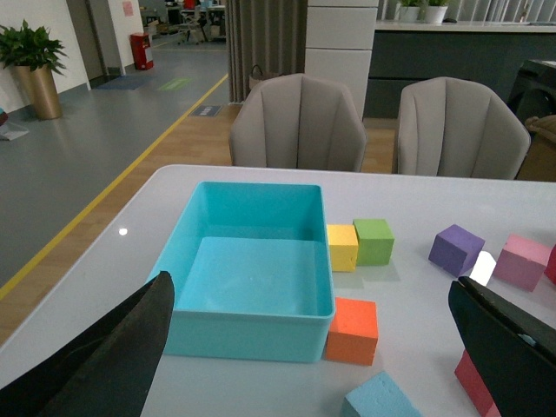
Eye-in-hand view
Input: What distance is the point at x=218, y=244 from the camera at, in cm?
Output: 67.3 centimeters
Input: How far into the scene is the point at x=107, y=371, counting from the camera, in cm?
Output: 6.9 centimeters
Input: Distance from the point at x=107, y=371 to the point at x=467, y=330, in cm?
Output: 8.9 centimeters
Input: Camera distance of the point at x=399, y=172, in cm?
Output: 104.9 centimeters
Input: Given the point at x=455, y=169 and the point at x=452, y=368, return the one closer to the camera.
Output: the point at x=452, y=368
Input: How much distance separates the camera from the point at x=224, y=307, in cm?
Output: 53.9 centimeters
